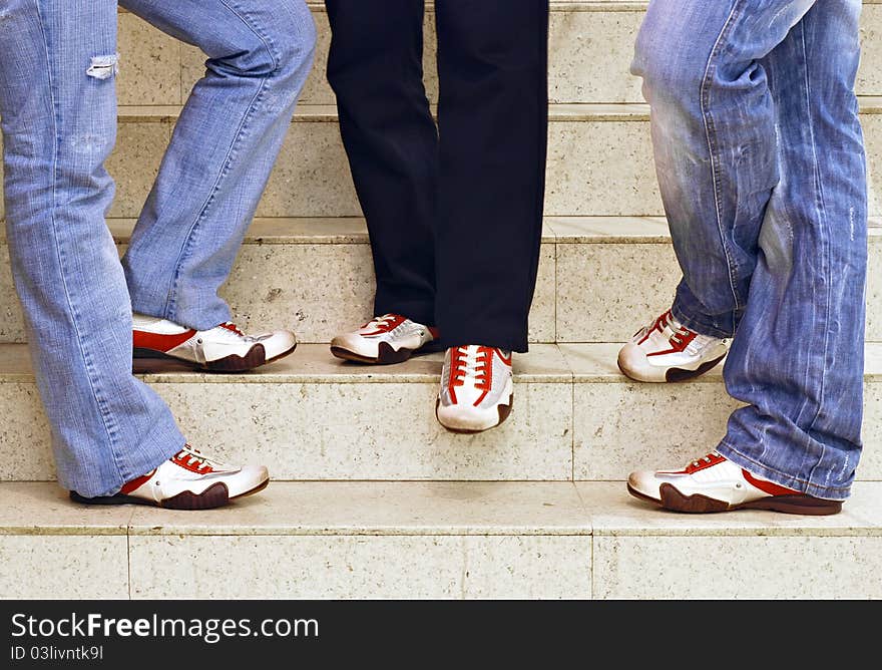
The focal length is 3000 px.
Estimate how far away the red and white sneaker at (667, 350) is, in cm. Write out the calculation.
Edge pixels: (619, 350), (729, 350)
Actual span across the view ≈ 15.5 cm
Span in the image = 729 - 619 = 110 px
Distance from the camera = focal length × actual span / span in the image = 3000 × 15.5 / 110 = 422.7 cm
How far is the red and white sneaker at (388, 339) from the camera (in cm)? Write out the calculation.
Edge pixels: (330, 352), (433, 330)
Actual span across the view ≈ 15.1 cm
Span in the image = √((433 - 330)² + (352 - 330)²) = 105 px
Distance from the camera = focal length × actual span / span in the image = 3000 × 15.1 / 105 = 431.4 cm
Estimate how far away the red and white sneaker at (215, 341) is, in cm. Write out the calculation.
Edge pixels: (133, 337), (293, 352)
Actual span across the view ≈ 22.7 cm
Span in the image = √((293 - 133)² + (352 - 337)²) = 161 px
Distance from the camera = focal length × actual span / span in the image = 3000 × 22.7 / 161 = 423.0 cm
